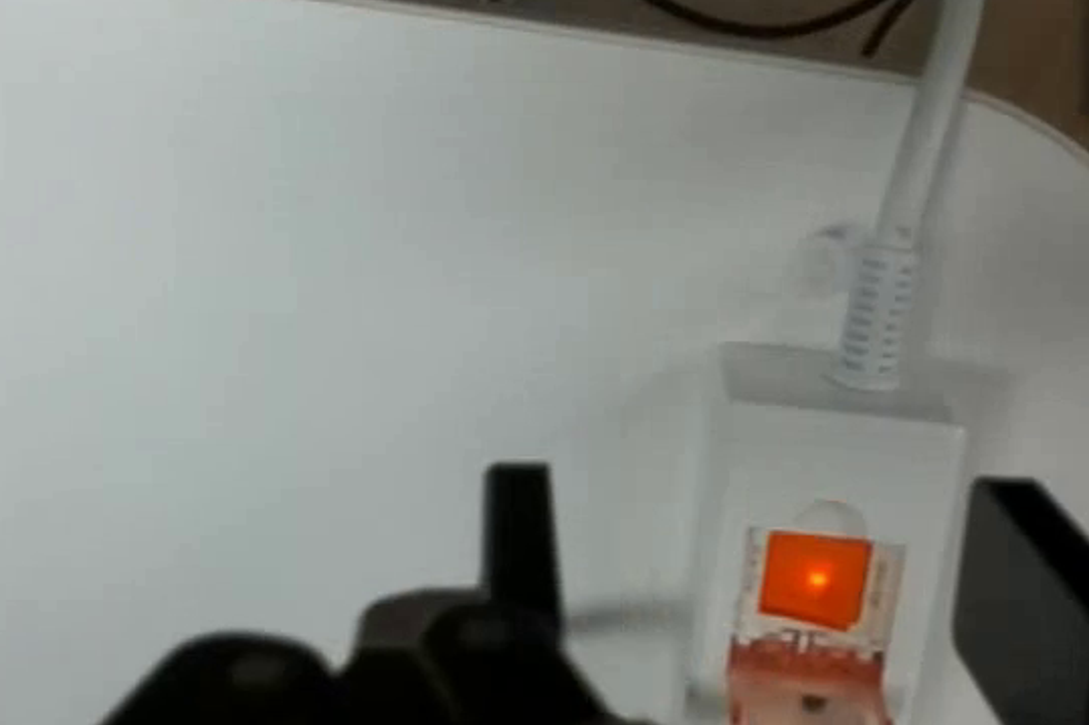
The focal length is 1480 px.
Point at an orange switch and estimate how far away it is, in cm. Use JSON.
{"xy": [809, 564], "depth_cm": 31.5}
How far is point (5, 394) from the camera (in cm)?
35.6
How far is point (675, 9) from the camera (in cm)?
107.0
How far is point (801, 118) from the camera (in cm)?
31.6
